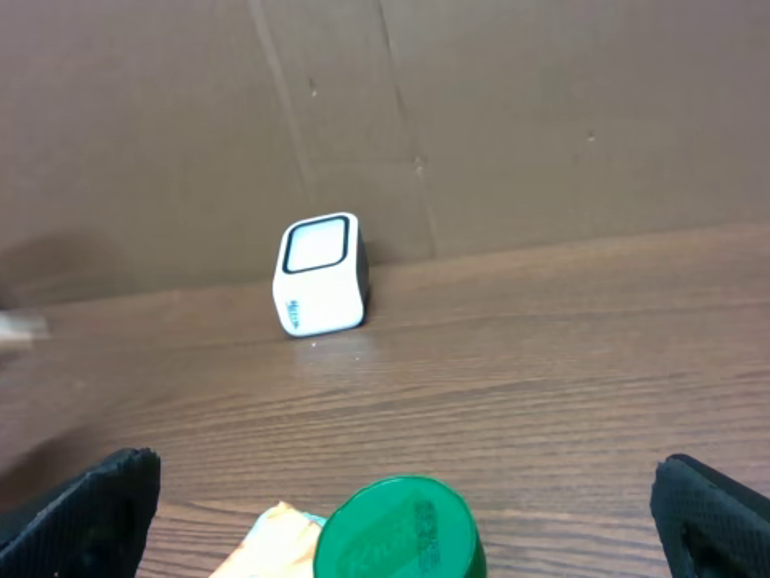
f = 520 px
The forward distance from the fingertips along the approach axis to the green jar lid at pixel (400, 532) is 0.074 m.
Lining my fingers up with the green jar lid at pixel (400, 532) takes a sideways move of 0.003 m left.
Per the wrist feed, pointing the jaws at the green jar lid at pixel (400, 532) needs a move down.
